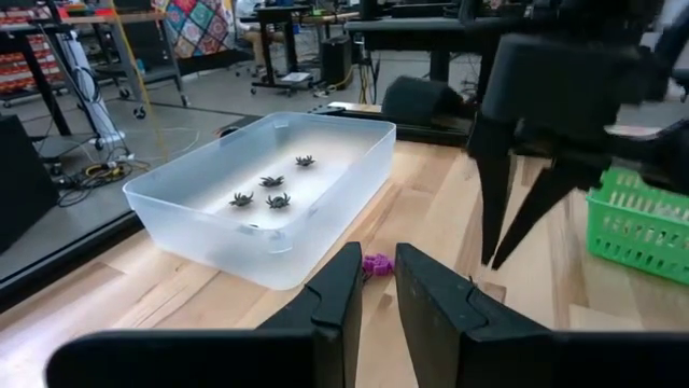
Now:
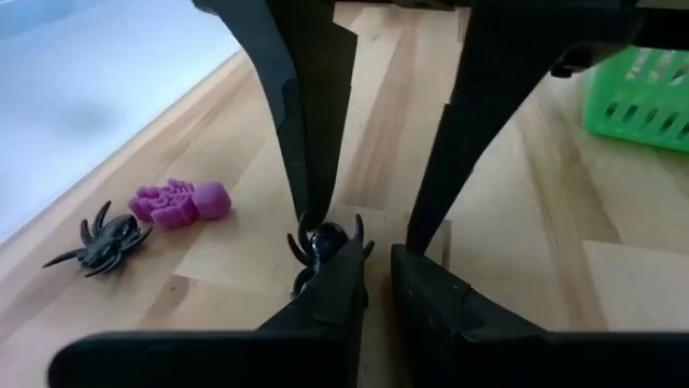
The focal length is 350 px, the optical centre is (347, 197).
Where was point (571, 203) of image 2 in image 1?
[569, 287]
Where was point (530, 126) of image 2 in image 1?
[556, 241]
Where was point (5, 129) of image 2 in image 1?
[287, 219]
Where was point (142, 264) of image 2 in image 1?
[370, 287]
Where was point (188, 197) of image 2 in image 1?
[388, 262]
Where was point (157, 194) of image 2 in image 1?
[374, 259]
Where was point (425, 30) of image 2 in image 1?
hidden
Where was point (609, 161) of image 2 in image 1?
[597, 269]
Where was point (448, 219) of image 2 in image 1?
[505, 286]
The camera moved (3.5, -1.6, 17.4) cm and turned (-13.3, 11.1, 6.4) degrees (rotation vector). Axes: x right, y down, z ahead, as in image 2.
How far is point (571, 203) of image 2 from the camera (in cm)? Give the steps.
In image 1: (569, 287)
Lens distortion: small
With the camera's turn undone = (569, 287) rotated by (13.3, -11.1, -6.4) degrees = (483, 181)
Disparity in x = 483 - 571 = -88 px
Pixels from centre = 483 - 347 = 136 px
Depth = (focal length * move right - pixels from centre * move ahead) / disparity = (350 * 3.5 - 136 * 17.4) / (-88) = (1225 - 2366.4) / (-88) = -1141.4 / (-88) = 13.0 cm
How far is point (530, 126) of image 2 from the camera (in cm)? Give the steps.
In image 1: (556, 241)
Lens distortion: small
With the camera's turn undone = (556, 241) rotated by (13.3, -11.1, -6.4) degrees = (472, 141)
Disparity in x = 472 - 530 = -58 px
Pixels from centre = 472 - 347 = 125 px
Depth = (focal length * move right - pixels from centre * move ahead) / disparity = (350 * 3.5 - 125 * 17.4) / (-58) = (1225 - 2175) / (-58) = -950 / (-58) = 16.4 cm
